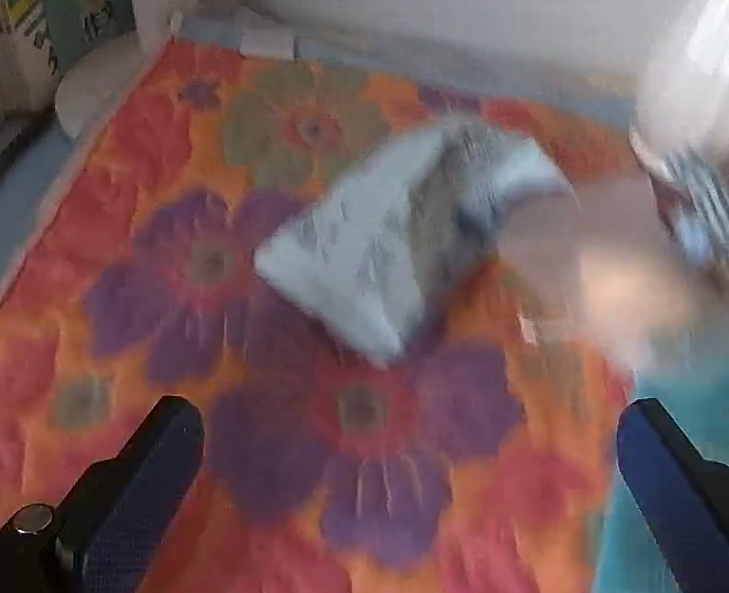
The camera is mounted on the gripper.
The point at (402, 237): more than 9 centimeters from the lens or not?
yes
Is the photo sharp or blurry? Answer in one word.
Blurry
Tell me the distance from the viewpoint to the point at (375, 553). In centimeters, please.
approx. 17.2 centimeters
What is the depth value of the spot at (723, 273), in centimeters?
approx. 19.4 centimeters
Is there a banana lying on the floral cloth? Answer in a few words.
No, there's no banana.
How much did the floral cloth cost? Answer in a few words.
Can't tell from the photo.
